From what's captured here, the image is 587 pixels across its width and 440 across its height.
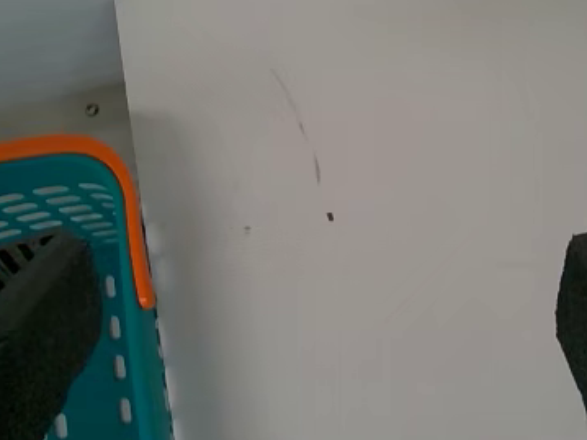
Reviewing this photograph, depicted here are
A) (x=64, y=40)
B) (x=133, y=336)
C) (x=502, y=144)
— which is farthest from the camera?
(x=64, y=40)

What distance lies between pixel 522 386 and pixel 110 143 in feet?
1.341

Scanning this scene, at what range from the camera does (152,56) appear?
0.501 m

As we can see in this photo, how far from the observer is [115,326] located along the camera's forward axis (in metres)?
0.596

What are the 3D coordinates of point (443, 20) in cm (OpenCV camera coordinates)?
(11.5, -15.3, 47.3)

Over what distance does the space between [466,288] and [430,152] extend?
0.327 feet

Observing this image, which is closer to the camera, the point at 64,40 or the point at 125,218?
the point at 125,218

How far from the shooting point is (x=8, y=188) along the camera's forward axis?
0.478 meters

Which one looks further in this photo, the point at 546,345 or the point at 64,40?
the point at 64,40

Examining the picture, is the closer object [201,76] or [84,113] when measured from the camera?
[201,76]

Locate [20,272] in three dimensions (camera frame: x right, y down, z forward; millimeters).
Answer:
(-42, 8, 105)

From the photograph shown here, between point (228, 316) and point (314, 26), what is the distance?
0.226 m

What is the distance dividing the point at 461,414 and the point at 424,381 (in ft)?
0.101

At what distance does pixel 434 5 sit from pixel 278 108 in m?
0.145

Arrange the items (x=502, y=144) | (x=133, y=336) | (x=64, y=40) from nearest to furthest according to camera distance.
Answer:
1. (x=133, y=336)
2. (x=502, y=144)
3. (x=64, y=40)

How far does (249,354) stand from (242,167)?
131 mm

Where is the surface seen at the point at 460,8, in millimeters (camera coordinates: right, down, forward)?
(128, -163, 473)

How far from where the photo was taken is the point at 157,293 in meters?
0.450

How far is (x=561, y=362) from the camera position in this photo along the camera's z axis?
0.397 meters

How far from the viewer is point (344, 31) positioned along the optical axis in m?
0.483

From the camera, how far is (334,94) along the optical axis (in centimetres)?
47.0

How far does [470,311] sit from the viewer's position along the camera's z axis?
1.359ft

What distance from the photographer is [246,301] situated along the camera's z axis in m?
0.440
